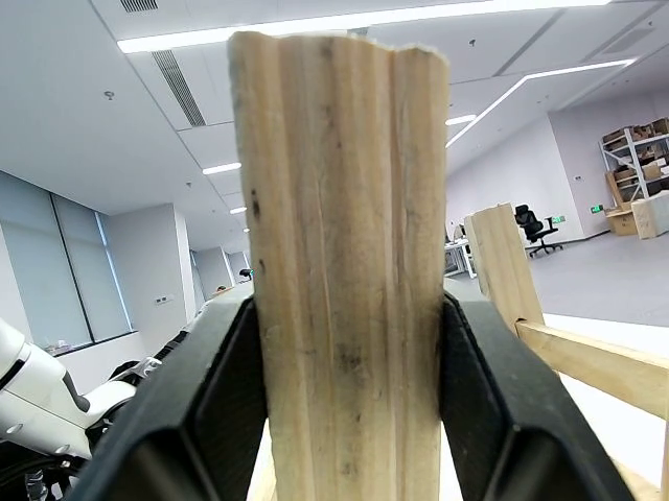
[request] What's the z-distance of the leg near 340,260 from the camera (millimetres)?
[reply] 70 mm
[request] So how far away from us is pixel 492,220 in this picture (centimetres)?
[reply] 28.5 cm
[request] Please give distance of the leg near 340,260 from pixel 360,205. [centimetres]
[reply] 1.3 cm
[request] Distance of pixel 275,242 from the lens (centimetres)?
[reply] 6.9 cm
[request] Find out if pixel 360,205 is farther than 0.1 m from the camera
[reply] no
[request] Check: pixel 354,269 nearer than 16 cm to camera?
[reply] yes
